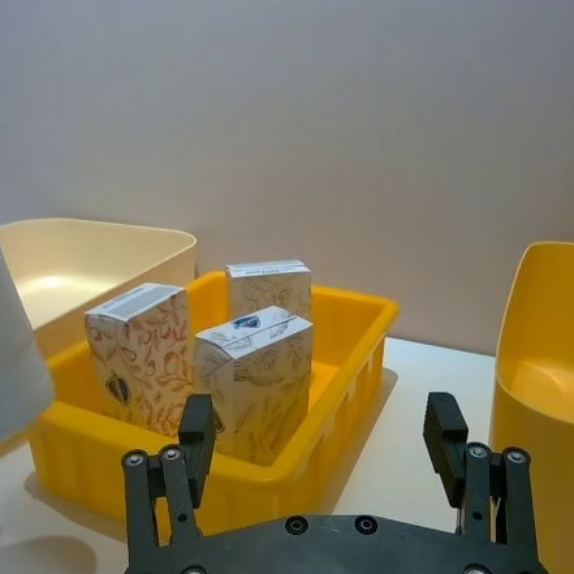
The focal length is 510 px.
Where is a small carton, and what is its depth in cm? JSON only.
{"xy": [251, 359], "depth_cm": 26.8}
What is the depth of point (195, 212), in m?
0.569
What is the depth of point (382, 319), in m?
0.388
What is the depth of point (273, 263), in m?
0.401
